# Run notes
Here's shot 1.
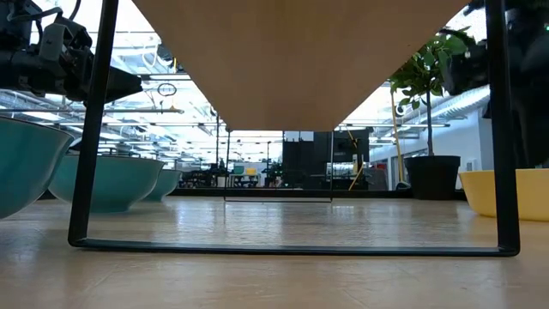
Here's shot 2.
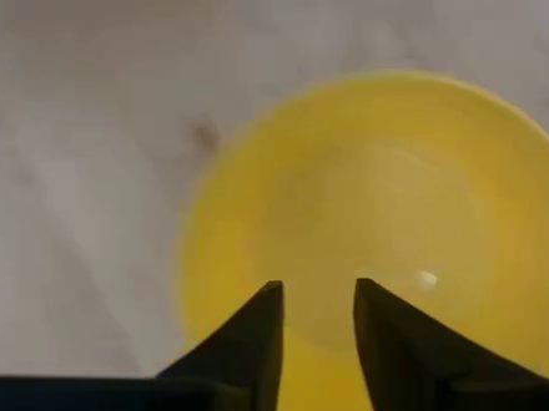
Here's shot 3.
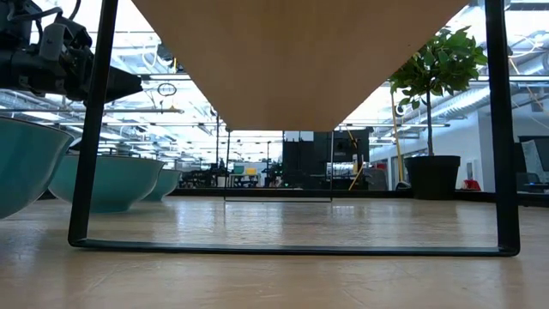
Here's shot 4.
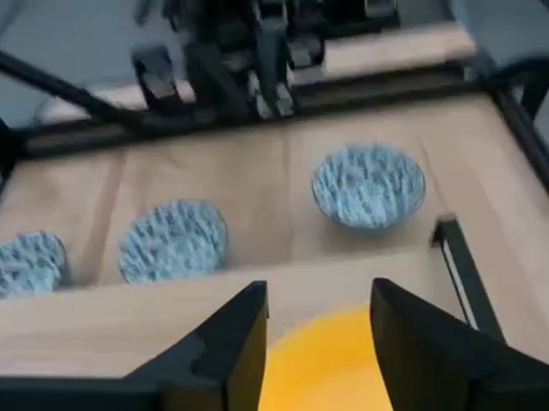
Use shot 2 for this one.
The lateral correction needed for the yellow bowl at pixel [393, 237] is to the right.
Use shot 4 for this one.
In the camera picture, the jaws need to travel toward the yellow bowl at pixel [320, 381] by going down.
